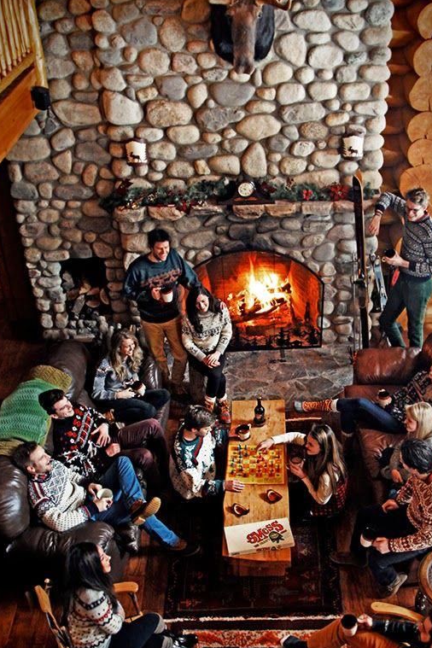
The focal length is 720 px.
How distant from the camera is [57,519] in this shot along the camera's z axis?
464 centimetres

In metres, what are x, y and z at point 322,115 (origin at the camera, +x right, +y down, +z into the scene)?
(0.93, -1.82, 6.28)

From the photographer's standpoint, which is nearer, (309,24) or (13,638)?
(13,638)

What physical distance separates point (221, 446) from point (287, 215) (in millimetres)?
2266

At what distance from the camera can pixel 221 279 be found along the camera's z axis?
282 inches

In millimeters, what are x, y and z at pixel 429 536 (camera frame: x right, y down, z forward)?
(1316, 1309, 4331)

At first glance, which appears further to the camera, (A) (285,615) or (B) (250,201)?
(B) (250,201)

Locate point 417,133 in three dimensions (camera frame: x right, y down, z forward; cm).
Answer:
(179, -170, 638)

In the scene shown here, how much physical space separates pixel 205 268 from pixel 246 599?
3.34 meters

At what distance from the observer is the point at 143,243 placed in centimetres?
666

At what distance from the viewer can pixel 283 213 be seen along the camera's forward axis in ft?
21.3

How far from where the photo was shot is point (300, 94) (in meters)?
6.16

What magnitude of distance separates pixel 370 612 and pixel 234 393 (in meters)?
2.50

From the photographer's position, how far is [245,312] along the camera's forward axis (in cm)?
717

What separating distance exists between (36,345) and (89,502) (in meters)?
2.93

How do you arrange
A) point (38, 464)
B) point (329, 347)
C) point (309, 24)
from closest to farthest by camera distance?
point (38, 464) → point (309, 24) → point (329, 347)

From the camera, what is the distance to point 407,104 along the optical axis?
21.2 feet

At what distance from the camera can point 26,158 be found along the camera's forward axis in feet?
21.3

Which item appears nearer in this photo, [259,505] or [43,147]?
[259,505]

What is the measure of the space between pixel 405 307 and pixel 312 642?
11.4 feet

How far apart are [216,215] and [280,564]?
326 centimetres

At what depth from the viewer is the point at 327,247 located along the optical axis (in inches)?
265

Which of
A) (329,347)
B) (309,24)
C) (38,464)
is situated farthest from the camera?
(329,347)
